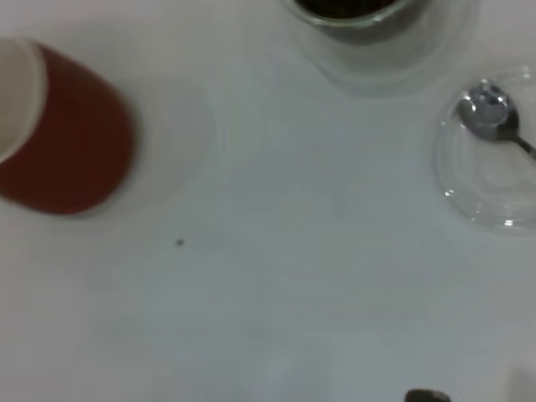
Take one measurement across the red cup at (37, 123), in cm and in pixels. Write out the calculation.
Real size ~ 8.8 cm
Edge pixels: (1, 195), (70, 59)
Size in the image = sqrt((70 - 1)**2 + (195 - 59)**2) = 153 px
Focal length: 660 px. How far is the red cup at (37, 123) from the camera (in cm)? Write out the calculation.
Depth = focal length * real size / size in the image = 660 * 8.8 / 153 = 38.0 cm
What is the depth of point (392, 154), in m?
0.365
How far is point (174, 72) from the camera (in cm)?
42.2
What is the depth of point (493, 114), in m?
0.351
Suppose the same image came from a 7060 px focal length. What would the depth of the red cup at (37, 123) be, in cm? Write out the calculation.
Depth = focal length * real size / size in the image = 7060 * 8.8 / 153 = 406.1 cm
